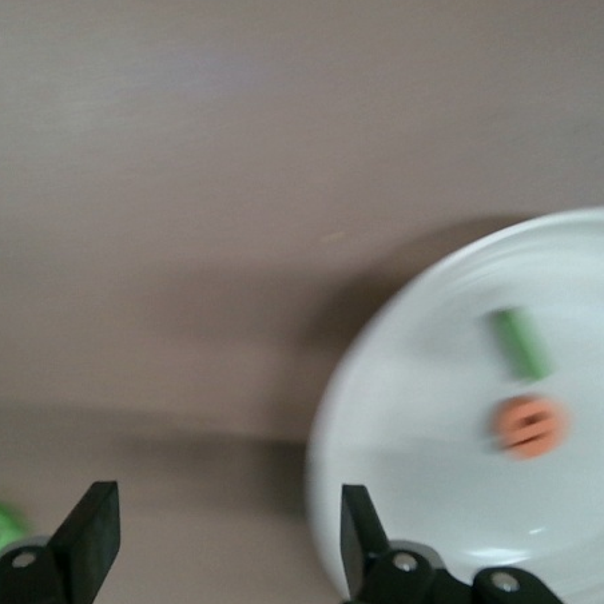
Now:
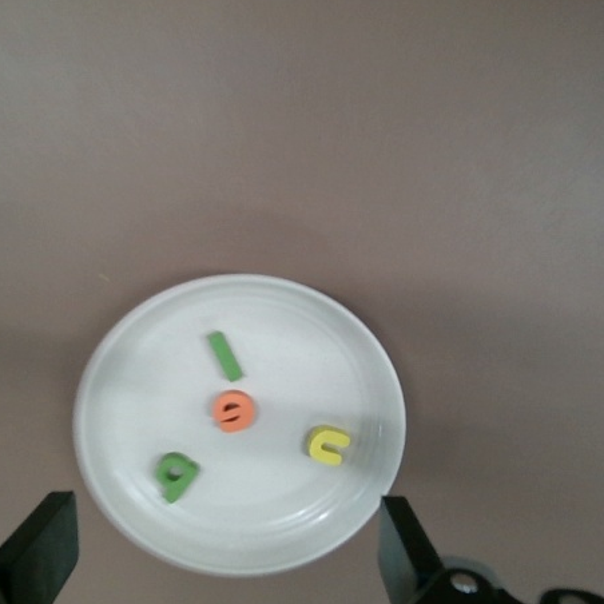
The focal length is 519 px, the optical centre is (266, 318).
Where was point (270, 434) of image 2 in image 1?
[576, 457]
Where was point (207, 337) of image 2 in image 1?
[489, 320]
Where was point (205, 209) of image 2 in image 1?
[489, 116]
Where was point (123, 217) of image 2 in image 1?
[362, 138]
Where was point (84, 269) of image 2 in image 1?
[300, 226]
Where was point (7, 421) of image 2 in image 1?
[179, 470]
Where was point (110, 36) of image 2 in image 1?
out of view
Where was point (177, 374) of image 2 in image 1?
[443, 379]
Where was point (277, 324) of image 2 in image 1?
[601, 288]
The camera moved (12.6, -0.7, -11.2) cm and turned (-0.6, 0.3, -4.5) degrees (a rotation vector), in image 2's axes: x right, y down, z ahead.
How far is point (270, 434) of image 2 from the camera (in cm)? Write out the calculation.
In image 1: (576, 457)
Lens distortion: small
Without the rotation = (576, 457) rotated by (0.6, -0.3, 4.5) degrees = (560, 474)
Parallax in x = 560 - 270 = 290 px
Pixels from centre = 560 - 266 = 294 px
Depth = (focal length * move right - pixels from centre * move ahead) / parallax = (519 * 12.6 - 294 * (-11.2)) / 290 = (6539.4 - (-3292.8)) / 290 = 9832.2 / 290 = 33.9 cm
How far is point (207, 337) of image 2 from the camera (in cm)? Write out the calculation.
In image 1: (489, 320)
Lens distortion: small
Without the rotation = (489, 320) rotated by (0.6, -0.3, 4.5) degrees = (485, 332)
Parallax in x = 485 - 207 = 278 px
Pixels from centre = 485 - 266 = 219 px
Depth = (focal length * move right - pixels from centre * move ahead) / parallax = (519 * 12.6 - 219 * (-11.2)) / 278 = (6539.4 - (-2452.8)) / 278 = 8992.2 / 278 = 32.3 cm
